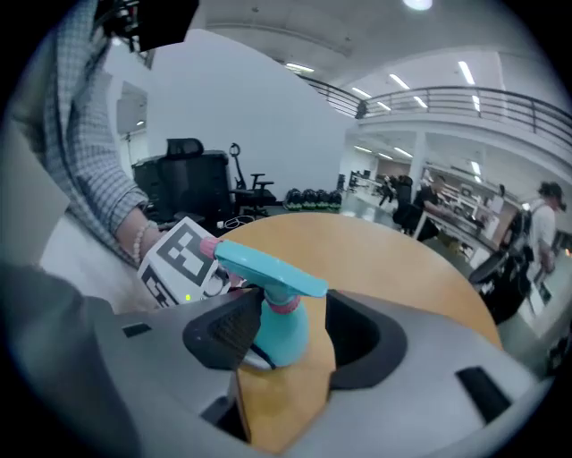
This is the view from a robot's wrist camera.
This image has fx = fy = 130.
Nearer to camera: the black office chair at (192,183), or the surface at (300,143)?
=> the black office chair at (192,183)
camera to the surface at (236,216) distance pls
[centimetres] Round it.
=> ~129 centimetres
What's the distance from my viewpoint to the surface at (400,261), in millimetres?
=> ~408 millimetres
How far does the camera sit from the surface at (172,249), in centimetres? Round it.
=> ~10 centimetres
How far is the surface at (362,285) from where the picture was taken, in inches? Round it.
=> ~12 inches
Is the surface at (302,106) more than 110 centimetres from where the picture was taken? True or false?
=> true
